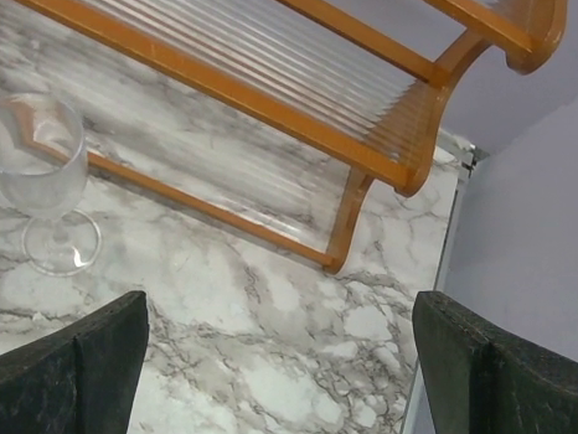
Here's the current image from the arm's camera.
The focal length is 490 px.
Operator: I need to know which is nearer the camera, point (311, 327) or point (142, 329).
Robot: point (142, 329)
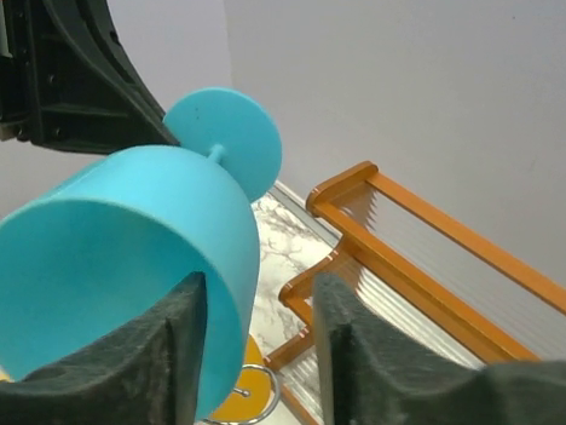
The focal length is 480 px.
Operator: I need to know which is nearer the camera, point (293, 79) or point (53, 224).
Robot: point (53, 224)
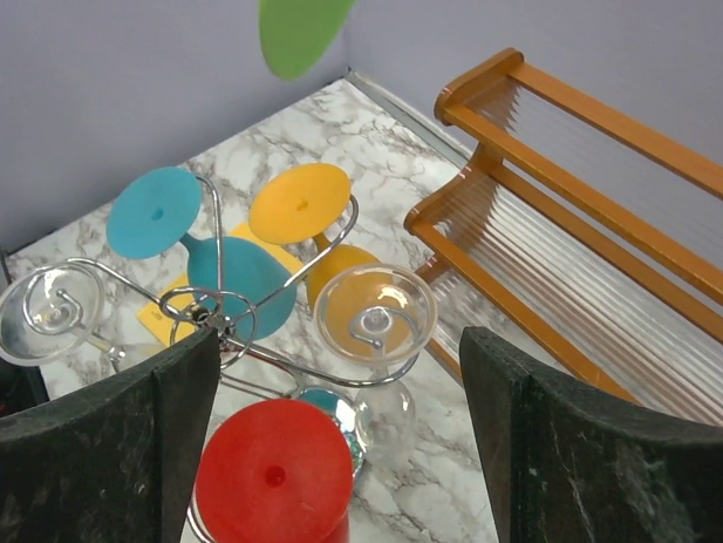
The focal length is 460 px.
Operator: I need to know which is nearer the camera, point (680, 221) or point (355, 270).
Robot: point (355, 270)
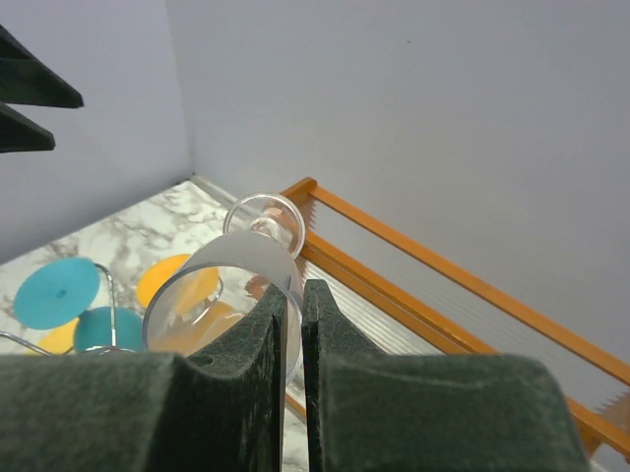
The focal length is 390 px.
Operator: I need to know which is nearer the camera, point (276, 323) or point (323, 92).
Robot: point (276, 323)
